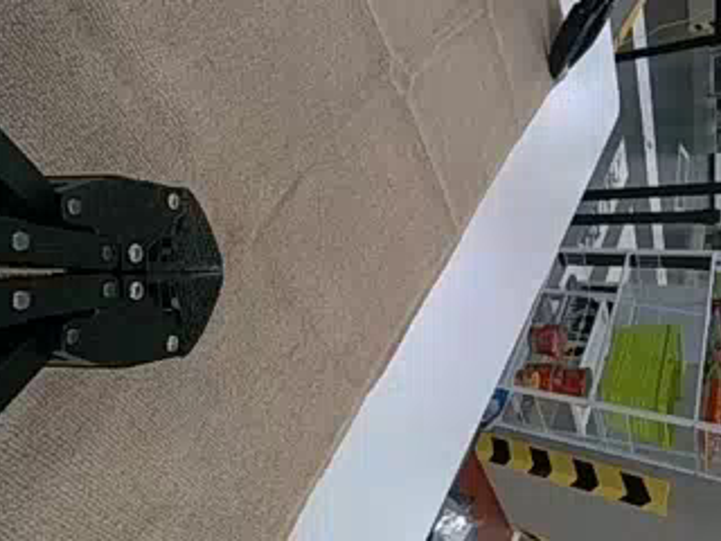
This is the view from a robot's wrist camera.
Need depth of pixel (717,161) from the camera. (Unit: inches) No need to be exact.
393 inches

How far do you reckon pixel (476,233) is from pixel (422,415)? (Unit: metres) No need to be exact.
0.19 metres

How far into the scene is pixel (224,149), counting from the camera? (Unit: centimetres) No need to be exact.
27 centimetres

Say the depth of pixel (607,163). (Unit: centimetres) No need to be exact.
393 centimetres

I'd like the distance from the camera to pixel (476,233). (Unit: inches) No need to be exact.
20 inches

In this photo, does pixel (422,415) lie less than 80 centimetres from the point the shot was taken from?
Yes

